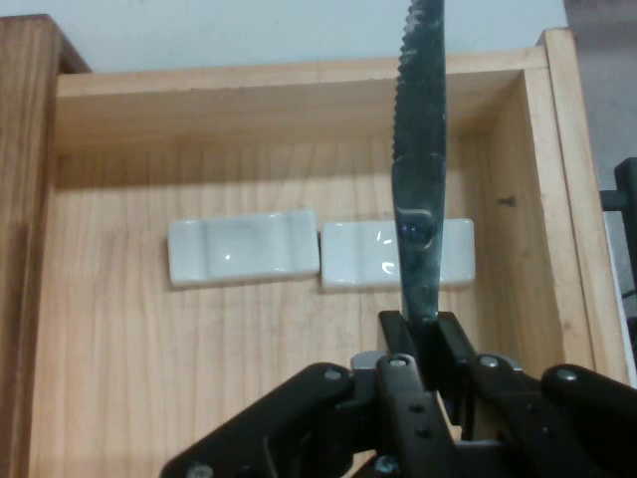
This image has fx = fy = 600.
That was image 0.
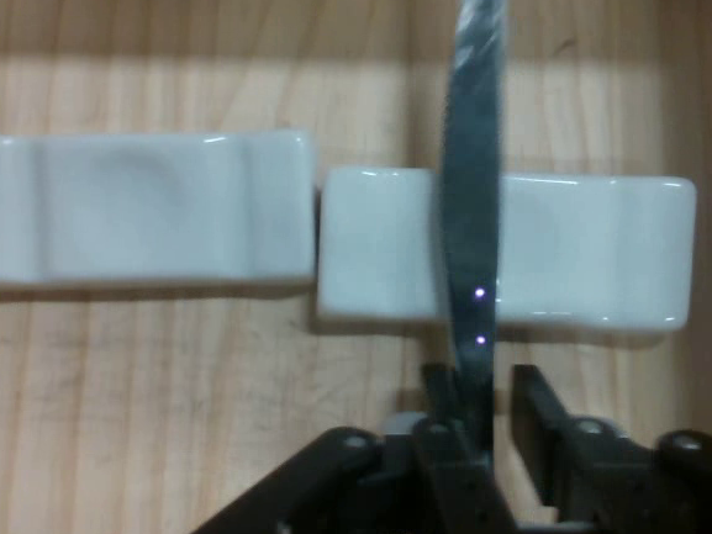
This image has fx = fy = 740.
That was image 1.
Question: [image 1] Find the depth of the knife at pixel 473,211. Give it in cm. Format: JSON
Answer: {"value_cm": 20.6}

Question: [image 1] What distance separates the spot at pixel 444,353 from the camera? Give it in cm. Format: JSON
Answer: {"value_cm": 22.7}

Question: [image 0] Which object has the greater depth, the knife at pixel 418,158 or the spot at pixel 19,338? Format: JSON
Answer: {"value": "spot at pixel 19,338"}

